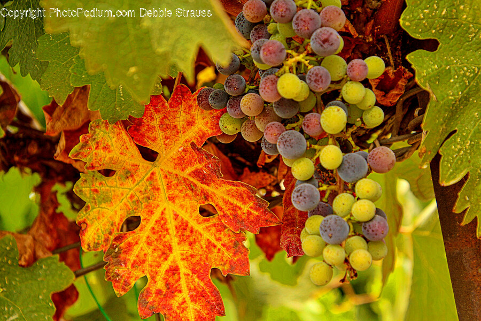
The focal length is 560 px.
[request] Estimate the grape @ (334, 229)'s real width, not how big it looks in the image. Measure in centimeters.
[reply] 1.1
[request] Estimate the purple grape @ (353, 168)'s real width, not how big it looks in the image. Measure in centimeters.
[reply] 1.2
